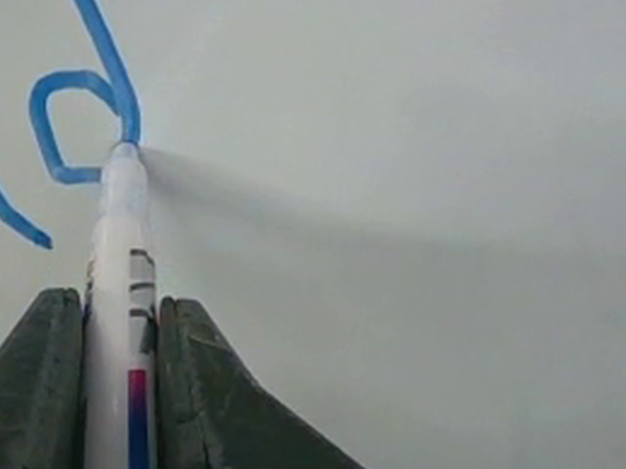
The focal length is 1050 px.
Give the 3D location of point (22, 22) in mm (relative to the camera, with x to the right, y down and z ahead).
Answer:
(-48, -35, 168)

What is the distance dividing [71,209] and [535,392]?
9.3 cm

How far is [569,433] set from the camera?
8.31 inches

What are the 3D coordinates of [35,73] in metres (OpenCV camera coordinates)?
(-0.047, -0.027, 0.173)

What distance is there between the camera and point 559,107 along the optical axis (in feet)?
0.578

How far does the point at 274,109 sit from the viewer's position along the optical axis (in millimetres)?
177

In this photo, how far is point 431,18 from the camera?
0.169 m

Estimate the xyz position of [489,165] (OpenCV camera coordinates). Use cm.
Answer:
(2.8, -1.2, 18.2)

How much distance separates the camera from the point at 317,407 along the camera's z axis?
20.9 cm

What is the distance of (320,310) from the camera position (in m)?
0.197

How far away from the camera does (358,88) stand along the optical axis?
0.175 meters

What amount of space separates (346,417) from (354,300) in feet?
0.089

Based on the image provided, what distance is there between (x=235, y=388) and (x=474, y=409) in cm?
11.1

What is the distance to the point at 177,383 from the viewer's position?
0.348 ft

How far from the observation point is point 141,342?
0.422 feet
